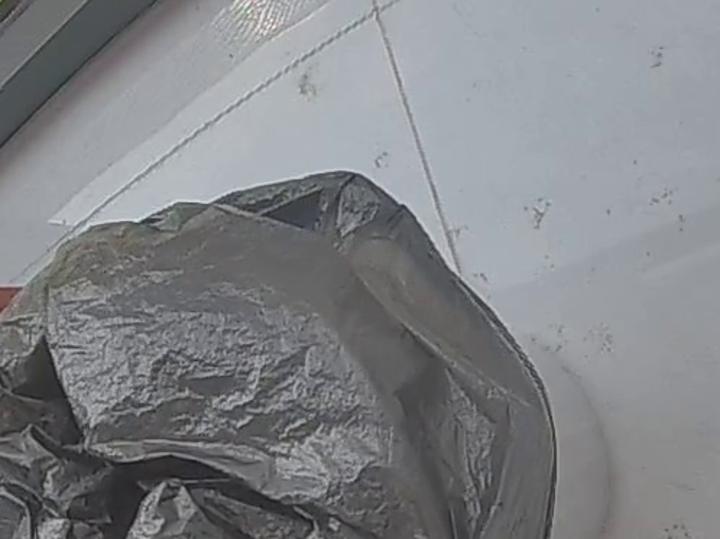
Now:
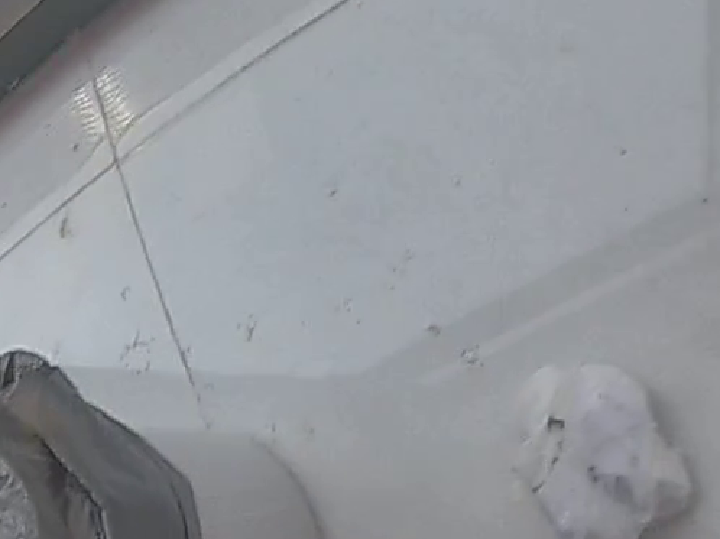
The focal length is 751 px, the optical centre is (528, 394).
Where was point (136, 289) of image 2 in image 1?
[396, 157]
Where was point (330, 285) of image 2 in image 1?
[648, 171]
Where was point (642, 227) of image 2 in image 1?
out of view
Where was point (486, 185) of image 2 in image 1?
out of view
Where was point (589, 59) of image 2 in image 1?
out of view
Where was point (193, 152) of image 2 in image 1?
[477, 5]
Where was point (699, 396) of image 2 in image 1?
out of view
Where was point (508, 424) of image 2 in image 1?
out of view
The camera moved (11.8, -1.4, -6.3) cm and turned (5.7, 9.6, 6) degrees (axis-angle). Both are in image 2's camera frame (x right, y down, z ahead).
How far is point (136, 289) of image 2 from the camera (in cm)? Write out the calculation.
Match in image 1: (396, 157)
Lens distortion: too large to triangulate
Estimated depth ≈ 52.7 cm
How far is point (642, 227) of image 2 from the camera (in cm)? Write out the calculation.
Match in image 1: out of view, so can't triangulate
Estimated depth ≈ 44.4 cm
